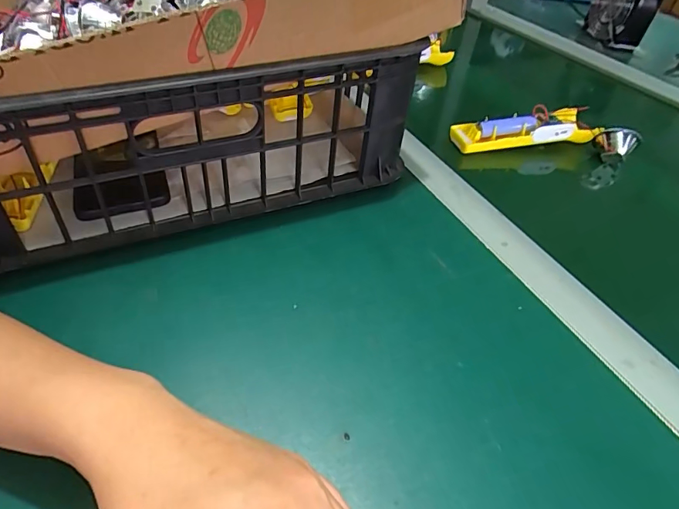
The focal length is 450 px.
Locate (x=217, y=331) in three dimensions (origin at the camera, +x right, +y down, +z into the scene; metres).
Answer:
(-0.088, 0.054, 0.324)

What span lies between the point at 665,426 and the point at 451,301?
0.461ft

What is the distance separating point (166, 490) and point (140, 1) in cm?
30.8

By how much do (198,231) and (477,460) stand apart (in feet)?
0.84

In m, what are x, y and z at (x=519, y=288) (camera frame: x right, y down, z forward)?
(0.138, 0.025, 0.371)

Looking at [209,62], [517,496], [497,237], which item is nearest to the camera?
[517,496]

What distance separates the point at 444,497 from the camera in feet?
0.86

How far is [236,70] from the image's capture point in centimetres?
30.0

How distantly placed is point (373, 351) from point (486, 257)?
0.14 m

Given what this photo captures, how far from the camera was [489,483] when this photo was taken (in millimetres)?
270

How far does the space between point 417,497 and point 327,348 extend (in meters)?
0.10

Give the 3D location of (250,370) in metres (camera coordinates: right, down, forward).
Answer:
(-0.061, 0.076, 0.308)

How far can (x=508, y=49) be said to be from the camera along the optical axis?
3.489 feet

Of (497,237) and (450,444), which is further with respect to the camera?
(497,237)

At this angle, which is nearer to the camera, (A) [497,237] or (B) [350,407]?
(B) [350,407]

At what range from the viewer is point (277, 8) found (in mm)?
288

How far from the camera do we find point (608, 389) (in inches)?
12.52

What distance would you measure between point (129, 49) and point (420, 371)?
27.9 cm

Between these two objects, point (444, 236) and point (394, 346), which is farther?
point (444, 236)

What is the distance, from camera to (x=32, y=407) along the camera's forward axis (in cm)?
19.9

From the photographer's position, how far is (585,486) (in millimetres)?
275

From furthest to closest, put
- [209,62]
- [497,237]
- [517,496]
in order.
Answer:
[497,237]
[209,62]
[517,496]

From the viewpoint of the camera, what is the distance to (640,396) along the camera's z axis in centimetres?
31.8
